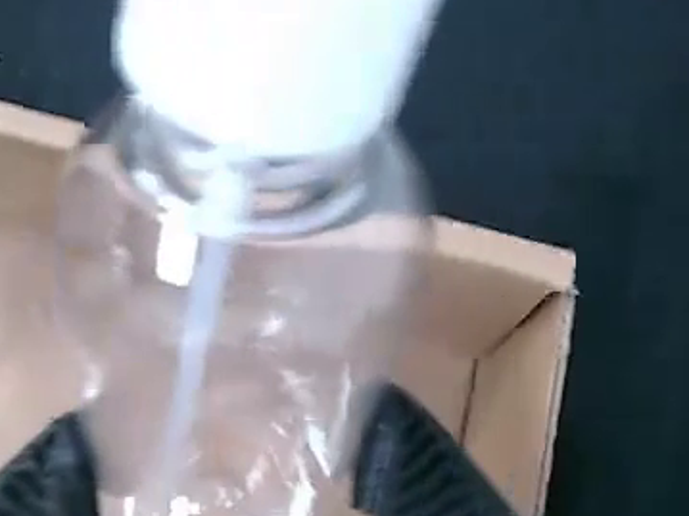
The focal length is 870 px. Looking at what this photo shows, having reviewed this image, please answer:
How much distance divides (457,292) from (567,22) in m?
0.094

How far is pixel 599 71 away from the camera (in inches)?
8.97

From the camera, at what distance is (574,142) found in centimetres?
22.0

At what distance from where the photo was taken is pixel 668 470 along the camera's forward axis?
0.646 ft

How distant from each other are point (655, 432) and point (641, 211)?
0.052 m

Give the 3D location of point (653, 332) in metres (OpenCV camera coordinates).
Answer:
(0.070, 0.017, 0.207)

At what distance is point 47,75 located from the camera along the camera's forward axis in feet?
0.673

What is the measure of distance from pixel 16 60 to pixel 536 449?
0.146 m

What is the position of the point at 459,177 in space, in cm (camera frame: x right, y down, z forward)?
(2.7, -1.9, 21.2)

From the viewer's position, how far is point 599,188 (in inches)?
8.55

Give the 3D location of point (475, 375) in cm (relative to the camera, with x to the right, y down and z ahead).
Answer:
(2.9, 2.6, 19.8)

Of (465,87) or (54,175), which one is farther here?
(465,87)

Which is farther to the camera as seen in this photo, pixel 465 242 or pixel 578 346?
pixel 578 346

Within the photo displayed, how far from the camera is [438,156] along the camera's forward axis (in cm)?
21.3

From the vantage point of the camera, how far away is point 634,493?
0.637ft

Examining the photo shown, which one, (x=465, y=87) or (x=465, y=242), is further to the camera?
(x=465, y=87)

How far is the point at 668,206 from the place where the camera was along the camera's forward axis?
218mm

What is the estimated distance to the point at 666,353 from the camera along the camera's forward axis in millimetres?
206

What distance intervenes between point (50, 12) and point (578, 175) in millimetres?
133

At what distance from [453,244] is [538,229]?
55mm

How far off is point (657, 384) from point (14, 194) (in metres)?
0.147
